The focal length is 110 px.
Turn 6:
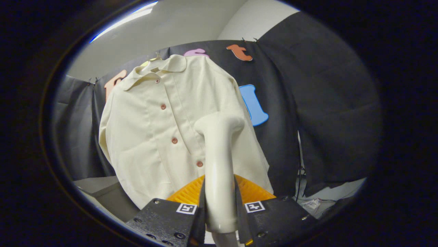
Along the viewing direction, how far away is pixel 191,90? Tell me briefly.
Pixel 191,90 sits 11.5 in from the camera.
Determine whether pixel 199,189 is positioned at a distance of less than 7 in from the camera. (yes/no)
Yes
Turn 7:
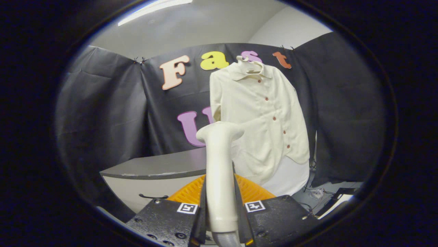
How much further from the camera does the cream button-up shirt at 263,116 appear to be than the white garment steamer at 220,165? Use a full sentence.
The cream button-up shirt at 263,116 is farther from the camera than the white garment steamer at 220,165 by 11.7 in.
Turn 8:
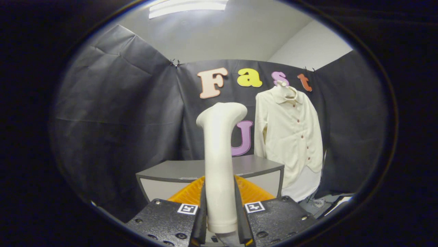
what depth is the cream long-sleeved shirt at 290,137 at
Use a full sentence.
The range from the camera to the cream long-sleeved shirt at 290,137 is 18.9 in.
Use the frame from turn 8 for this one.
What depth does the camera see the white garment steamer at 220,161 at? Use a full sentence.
The white garment steamer at 220,161 is at a depth of 5.3 in.
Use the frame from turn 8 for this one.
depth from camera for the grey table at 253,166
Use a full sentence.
From where the picture was taken, the grey table at 253,166 is about 14.5 in away.
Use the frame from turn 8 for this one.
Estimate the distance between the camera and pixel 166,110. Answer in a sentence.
The distance between the camera and pixel 166,110 comes out to 26.8 in.
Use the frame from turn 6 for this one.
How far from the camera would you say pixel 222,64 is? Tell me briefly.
Pixel 222,64 has a depth from the camera of 28.6 in.
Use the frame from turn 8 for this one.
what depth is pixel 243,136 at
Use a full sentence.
The estimated depth of pixel 243,136 from the camera is 33.0 in.
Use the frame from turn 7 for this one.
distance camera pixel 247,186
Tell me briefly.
From the lens, pixel 247,186 is about 4.2 in away.
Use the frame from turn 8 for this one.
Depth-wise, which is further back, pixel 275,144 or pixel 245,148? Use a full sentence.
Measured from the camera, the farther of pixel 275,144 and pixel 245,148 is pixel 245,148.
